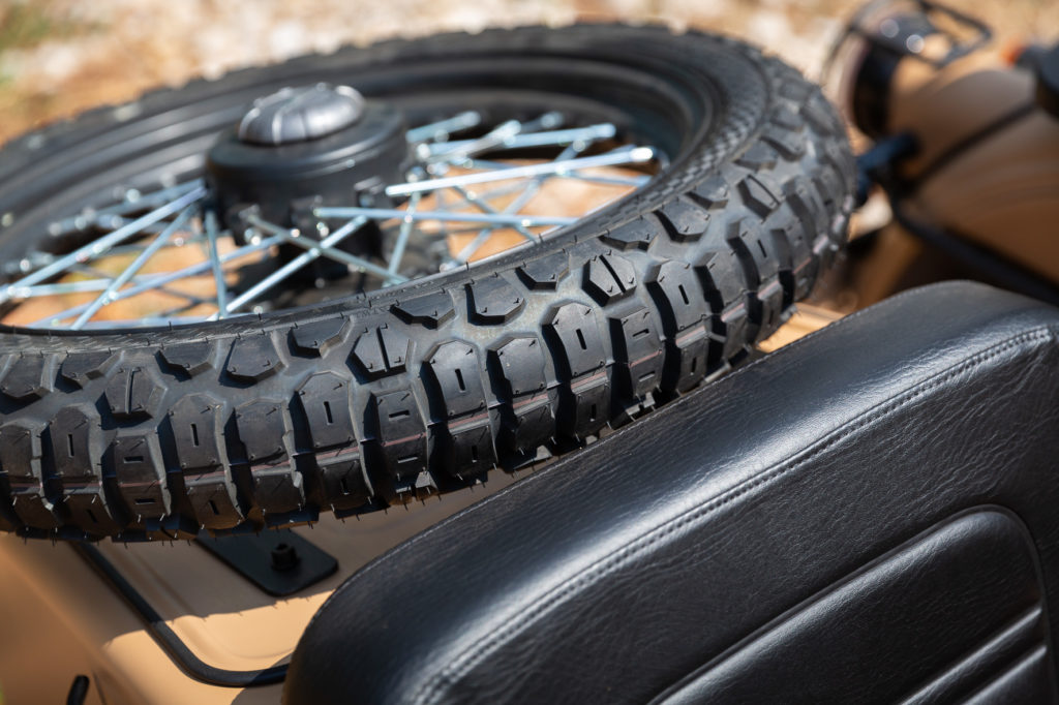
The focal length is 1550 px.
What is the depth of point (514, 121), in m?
1.41
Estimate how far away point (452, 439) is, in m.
0.88
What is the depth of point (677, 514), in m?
0.79
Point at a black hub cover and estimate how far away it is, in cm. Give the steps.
Location: (306, 151)
Opposite edges: (207, 177), (403, 128)
Size in the image = √((403 - 207)² + (177 - 128)²) = 202 px
Actual size ≈ 15.0 cm
Depth = focal length × actual size / size in the image = 1550 × 15.0 / 202 = 115.1 cm
